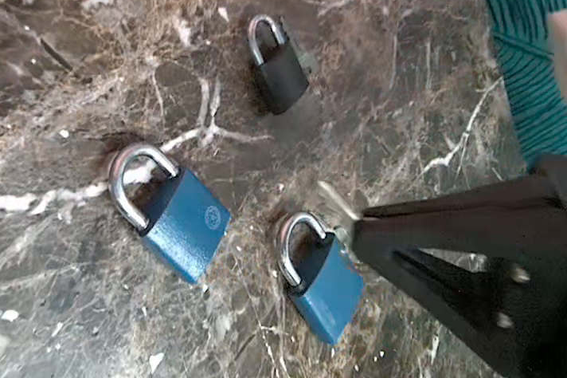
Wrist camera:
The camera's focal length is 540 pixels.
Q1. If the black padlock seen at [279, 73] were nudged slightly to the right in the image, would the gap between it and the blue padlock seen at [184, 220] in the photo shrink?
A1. No

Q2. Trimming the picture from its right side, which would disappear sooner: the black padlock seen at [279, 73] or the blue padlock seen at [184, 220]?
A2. The black padlock

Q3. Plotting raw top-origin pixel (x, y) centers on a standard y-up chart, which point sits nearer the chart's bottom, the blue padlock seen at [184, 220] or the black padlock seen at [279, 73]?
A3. The black padlock

